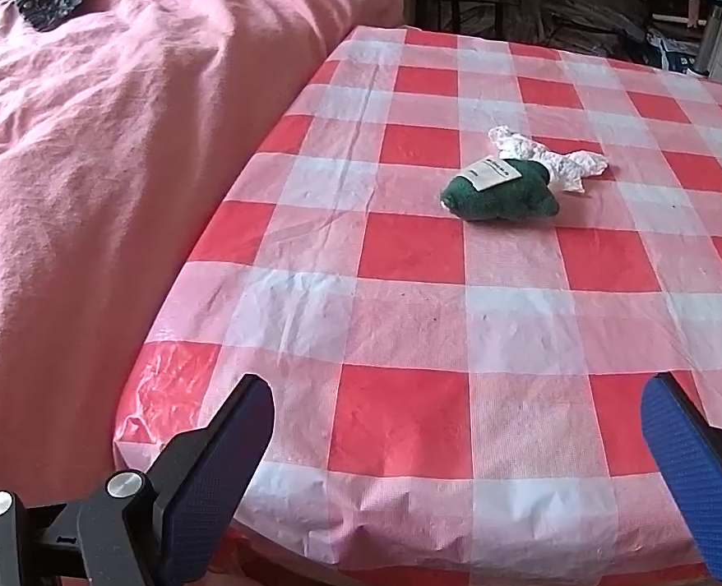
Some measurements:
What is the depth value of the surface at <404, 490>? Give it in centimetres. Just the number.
18.5
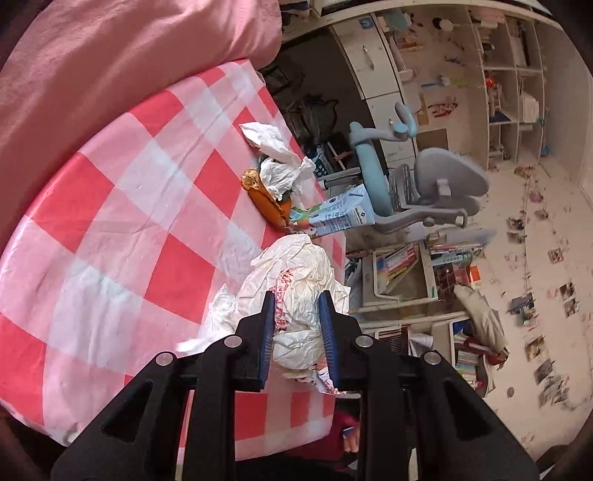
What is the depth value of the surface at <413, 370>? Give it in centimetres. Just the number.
6.2
